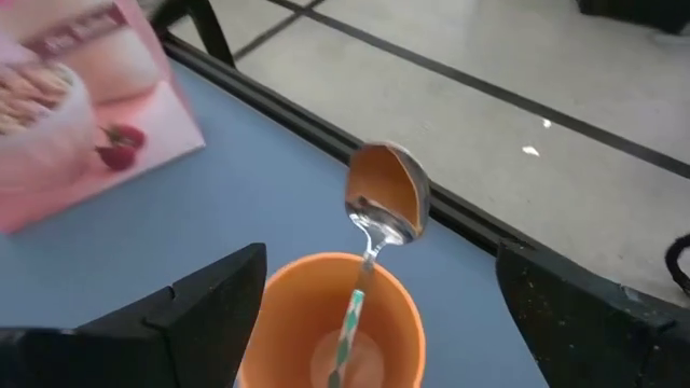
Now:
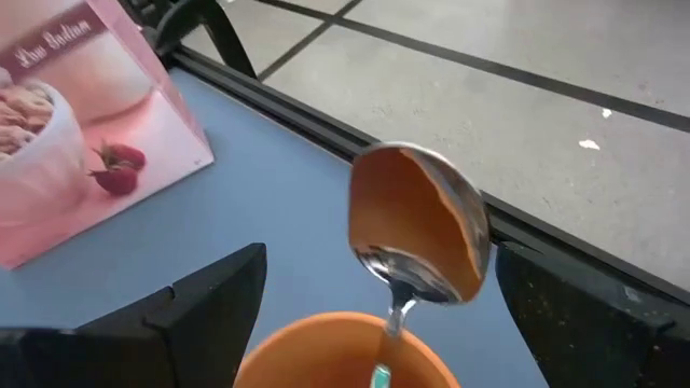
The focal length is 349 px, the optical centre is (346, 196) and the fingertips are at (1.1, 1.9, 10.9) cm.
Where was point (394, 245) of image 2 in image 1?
[375, 199]
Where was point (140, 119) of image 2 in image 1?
[146, 103]
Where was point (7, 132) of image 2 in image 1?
[25, 106]
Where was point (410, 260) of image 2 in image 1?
[384, 214]
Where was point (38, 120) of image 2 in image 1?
[56, 98]
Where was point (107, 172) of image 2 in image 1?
[110, 149]
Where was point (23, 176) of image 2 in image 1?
[32, 147]
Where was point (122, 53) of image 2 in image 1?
[139, 46]
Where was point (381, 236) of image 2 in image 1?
[367, 194]
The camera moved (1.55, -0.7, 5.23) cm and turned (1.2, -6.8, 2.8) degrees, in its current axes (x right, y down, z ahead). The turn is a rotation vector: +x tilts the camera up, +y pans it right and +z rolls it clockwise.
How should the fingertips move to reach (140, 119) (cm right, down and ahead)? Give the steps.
Match in image 1: (146, 103)
Lens distortion: small
Corrected for the turn = (146, 103) rotated by (-1.2, 6.8, -2.8) degrees = (195, 124)
Disparity in x = 195 - 140 = 55 px
Pixels from centre = 195 - 346 = -151 px
Depth = (focal length * move right - pixels from centre * move ahead) / disparity = (349 * 1.55 - (-151) * 5.23) / 55 = (540.95 - (-789.73)) / 55 = 1330.68 / 55 = 24.2 cm
Right of the camera = (x - centre x) * depth / focal length = (140 - 346) * 24.2 / 349 = -14.3 cm
Down from the camera = (y - centre y) * depth / focal length = (119 - 196) * 24.2 / 349 = -5.3 cm
From the fingertips = (right, down, depth) - fingertips = (-14.3, -5.3, 24.2) - (1.1, 1.9, 10.9) = (-15.4, -7.2, 13.3) cm
Would the fingertips close on that exact spot? no
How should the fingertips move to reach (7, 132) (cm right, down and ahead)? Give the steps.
Match in image 1: (25, 106)
Lens distortion: small
Corrected for the turn = (25, 106) rotated by (-1.2, 6.8, -2.8) degrees = (92, 135)
Disparity in x = 92 - 7 = 85 px
Pixels from centre = 92 - 346 = -254 px
Depth = (focal length * move right - pixels from centre * move ahead) / disparity = (349 * 1.55 - (-254) * 5.23) / 85 = (540.95 - (-1328.42)) / 85 = 1869.37 / 85 = 22.0 cm
Right of the camera: about -21.6 cm
Down from the camera: about -4.1 cm
From the fingertips = (right, down, depth) - fingertips = (-21.6, -4.1, 22.0) - (1.1, 1.9, 10.9) = (-22.7, -6.0, 11.1) cm
Would the fingertips close on that exact spot? no
